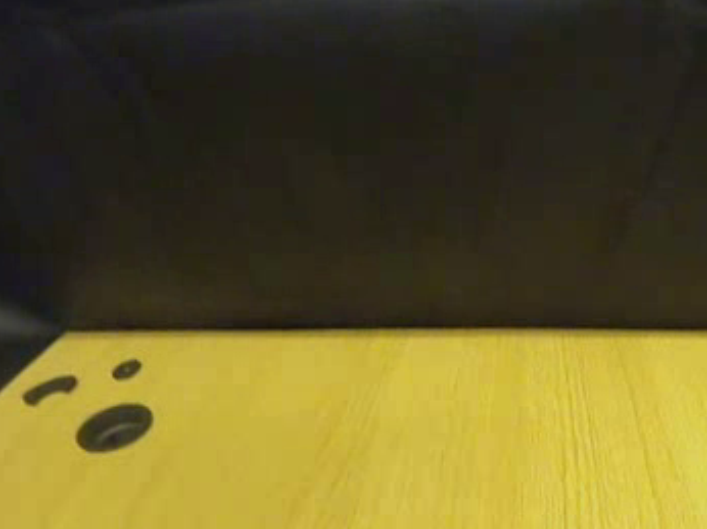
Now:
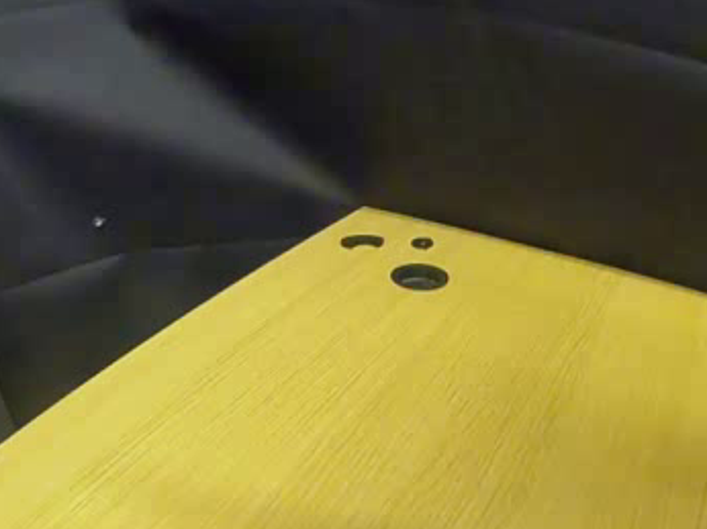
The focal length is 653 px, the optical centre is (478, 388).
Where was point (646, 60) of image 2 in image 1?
[312, 9]
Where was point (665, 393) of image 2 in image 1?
[497, 525]
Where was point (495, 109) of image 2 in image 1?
[133, 153]
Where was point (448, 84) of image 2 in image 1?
[64, 139]
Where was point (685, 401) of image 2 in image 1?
out of view
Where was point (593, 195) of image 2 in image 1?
[310, 236]
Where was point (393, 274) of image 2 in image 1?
[82, 431]
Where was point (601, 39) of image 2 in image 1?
[237, 1]
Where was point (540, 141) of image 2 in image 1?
[208, 181]
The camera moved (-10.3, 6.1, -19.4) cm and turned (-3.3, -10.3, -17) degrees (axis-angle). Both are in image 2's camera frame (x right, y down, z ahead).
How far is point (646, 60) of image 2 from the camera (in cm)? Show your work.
Match in image 1: (312, 9)
Lens distortion: too large to triangulate
Depth ~ 45.9 cm
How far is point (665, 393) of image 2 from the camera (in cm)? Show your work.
Match in image 1: (497, 525)
Lens distortion: too large to triangulate
Depth ~ 50.3 cm
